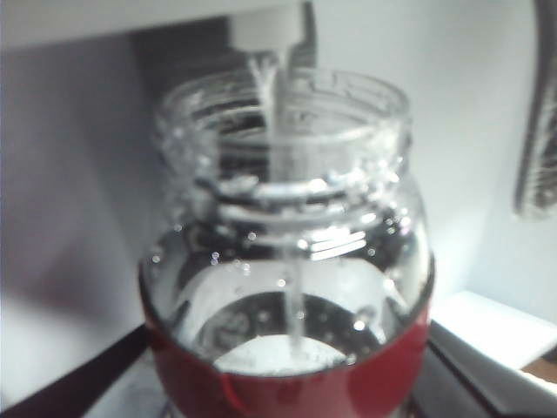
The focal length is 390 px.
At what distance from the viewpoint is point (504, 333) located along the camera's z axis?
233 millimetres

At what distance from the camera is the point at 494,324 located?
23.9 centimetres

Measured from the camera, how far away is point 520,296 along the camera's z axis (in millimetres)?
239

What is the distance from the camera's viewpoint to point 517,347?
0.228 m
